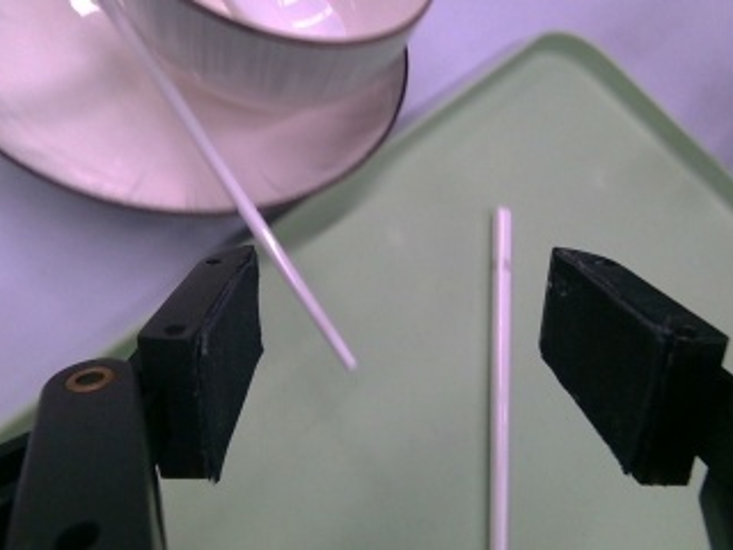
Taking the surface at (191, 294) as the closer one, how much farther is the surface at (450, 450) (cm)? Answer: About 10.5 cm.
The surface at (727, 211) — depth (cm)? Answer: About 29.1 cm.
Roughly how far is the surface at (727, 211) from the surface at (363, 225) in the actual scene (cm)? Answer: About 22.5 cm.
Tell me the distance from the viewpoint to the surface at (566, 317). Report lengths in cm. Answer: About 9.6 cm.
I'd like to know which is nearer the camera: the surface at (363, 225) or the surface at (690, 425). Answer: The surface at (690, 425).
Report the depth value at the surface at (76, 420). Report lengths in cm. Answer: About 6.0 cm.
